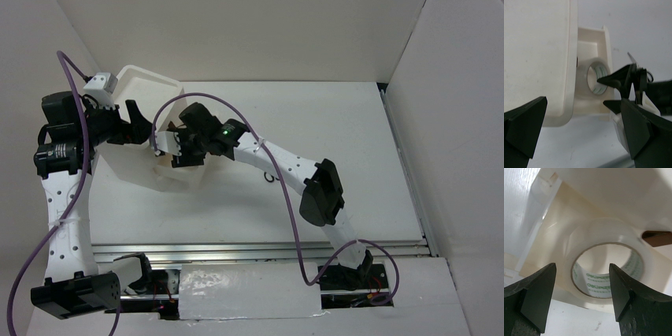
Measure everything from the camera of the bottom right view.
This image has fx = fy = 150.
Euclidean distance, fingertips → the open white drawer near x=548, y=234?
About 0.17 meters
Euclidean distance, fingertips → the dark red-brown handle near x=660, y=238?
About 0.09 meters
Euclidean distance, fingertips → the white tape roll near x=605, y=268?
About 0.23 meters
